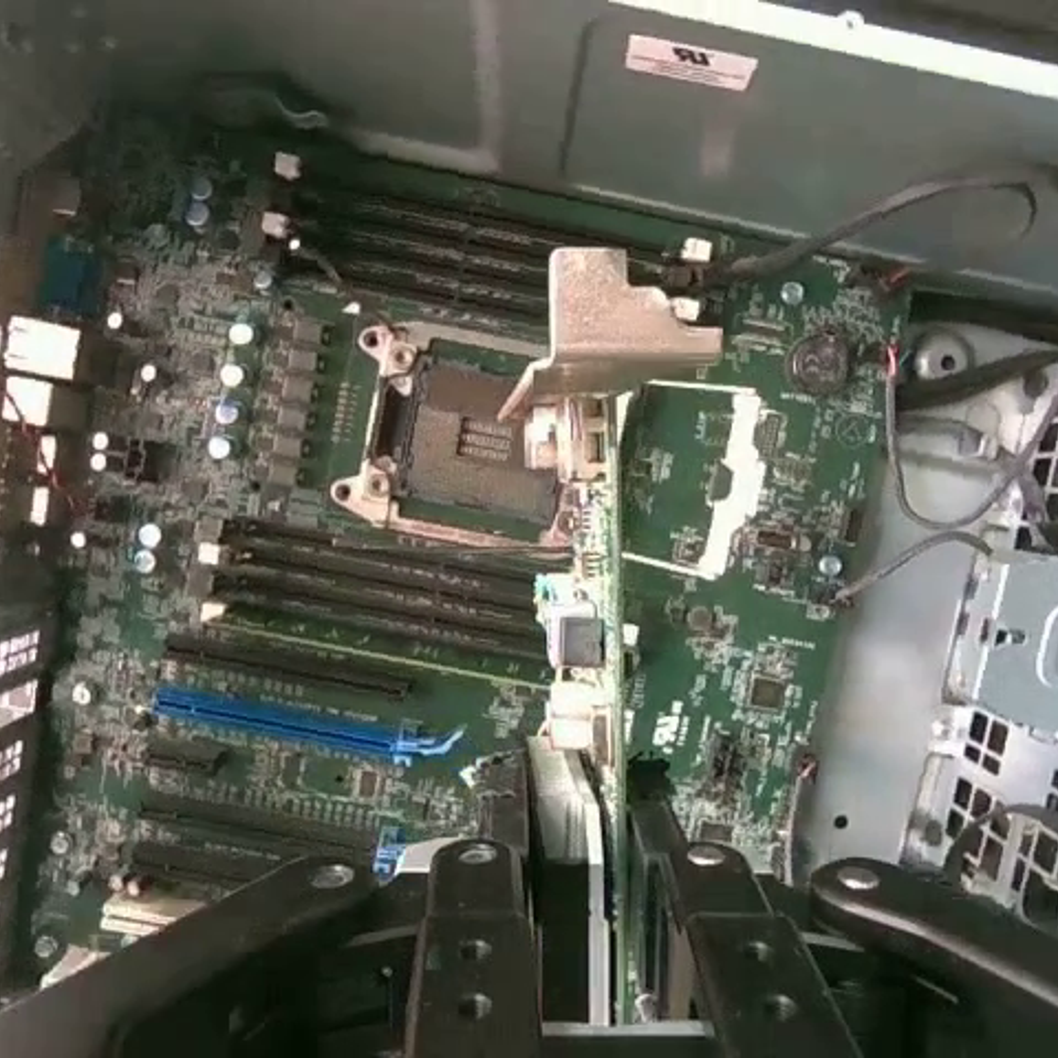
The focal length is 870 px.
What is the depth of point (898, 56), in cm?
16.7
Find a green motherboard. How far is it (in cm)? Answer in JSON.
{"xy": [243, 270], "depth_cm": 31.1}
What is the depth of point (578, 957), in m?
0.115
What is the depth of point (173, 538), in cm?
31.8
